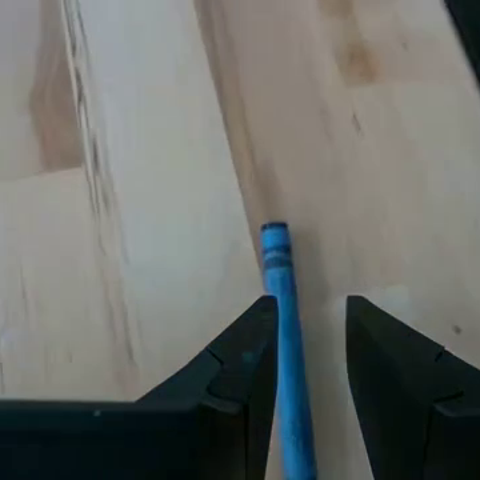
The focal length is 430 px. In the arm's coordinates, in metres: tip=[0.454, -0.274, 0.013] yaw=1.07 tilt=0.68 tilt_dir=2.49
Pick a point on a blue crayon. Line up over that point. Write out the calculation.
Blue crayon: at (280, 286)
Where the gripper would land: (304, 327)
Error right in the image ≈ -0.007 m
Error up in the image ≈ 0.011 m
Image right, in the arm's axes = (cos(yaw), sin(yaw)) = (cos(1.07), sin(1.07)) = (0.480, 0.877)
Image up, in the arm's axes = (-sin(yaw), cos(yaw)) = (-0.877, 0.480)
Move = error right * image right + error up * image up = -0.007 * (0.480, 0.877) + 0.011 * (-0.877, 0.480) = (-0.013, -0.001) m
Target = tip + move = (0.454, -0.274) + (-0.013, -0.001) = (0.441, -0.275) m
Length of the move = sqrt((-0.013)^2 + (-0.001)^2) = 0.013 m
Lined up before moving (within 0.02 m)? 0.013 < 0.02, so yes
